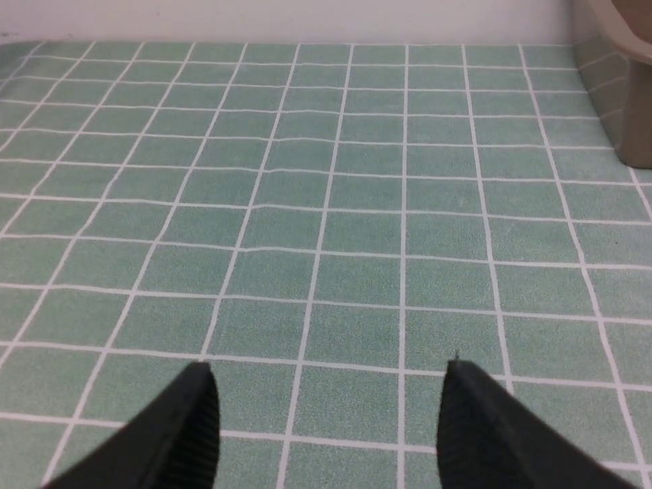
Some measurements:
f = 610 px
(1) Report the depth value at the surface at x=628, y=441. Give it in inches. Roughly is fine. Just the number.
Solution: 10
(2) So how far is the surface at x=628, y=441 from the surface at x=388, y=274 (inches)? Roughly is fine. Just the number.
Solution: 5
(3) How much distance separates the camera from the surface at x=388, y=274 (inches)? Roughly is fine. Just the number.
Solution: 13
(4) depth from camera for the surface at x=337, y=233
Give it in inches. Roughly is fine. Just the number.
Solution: 14
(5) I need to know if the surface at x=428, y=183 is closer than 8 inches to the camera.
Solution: Nope.
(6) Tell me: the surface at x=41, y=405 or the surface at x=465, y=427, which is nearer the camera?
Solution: surface at x=465, y=427
